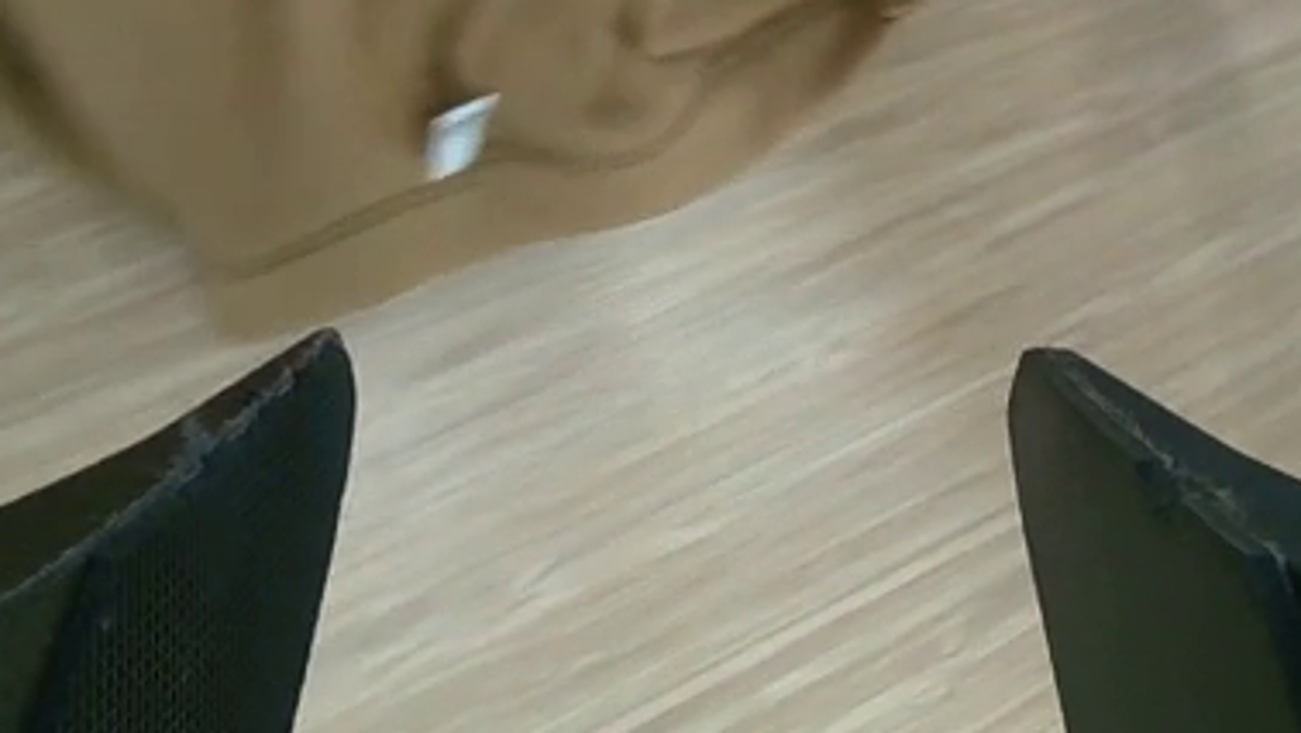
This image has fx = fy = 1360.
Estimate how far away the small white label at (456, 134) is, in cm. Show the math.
Actual size: about 1.5 cm
Opposite edges: (442, 181), (466, 102)
Size in the image = sqrt((466 - 442)^2 + (181 - 102)^2) = 83 px
Depth = focal length * actual size / size in the image = 1360 * 1.5 / 83 = 24.6 cm
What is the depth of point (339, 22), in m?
0.214
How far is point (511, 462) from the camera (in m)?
0.273
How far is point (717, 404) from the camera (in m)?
0.290
